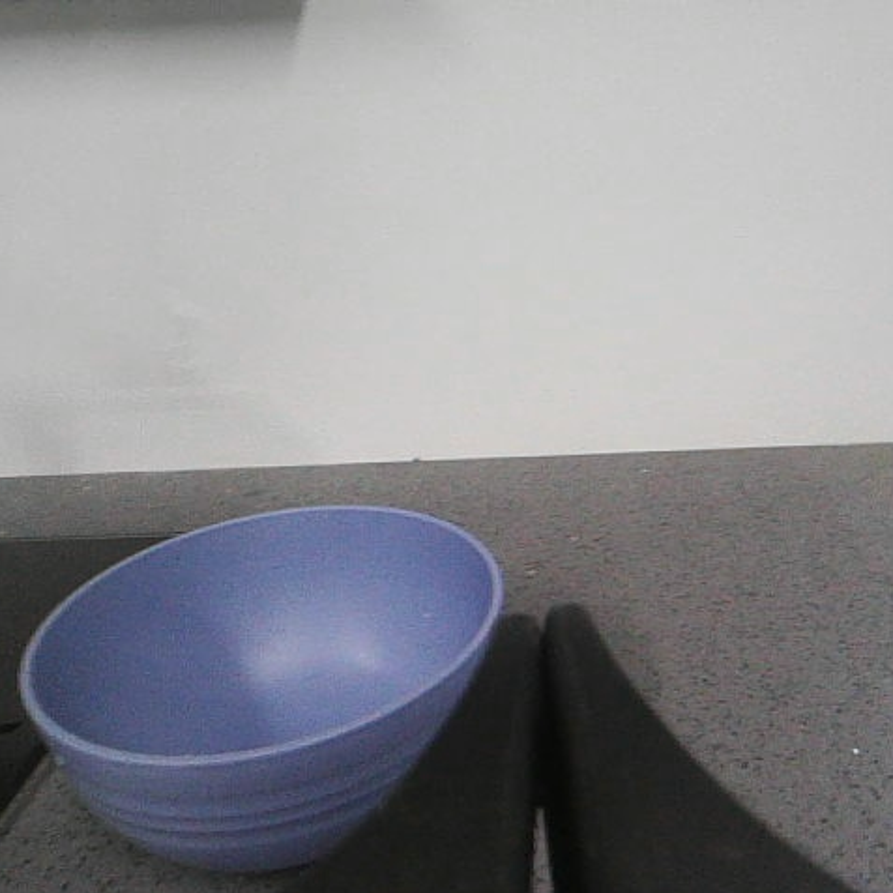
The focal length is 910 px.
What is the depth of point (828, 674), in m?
0.378
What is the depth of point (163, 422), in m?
0.601
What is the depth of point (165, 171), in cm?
54.4
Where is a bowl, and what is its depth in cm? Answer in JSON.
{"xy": [233, 693], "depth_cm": 35.5}
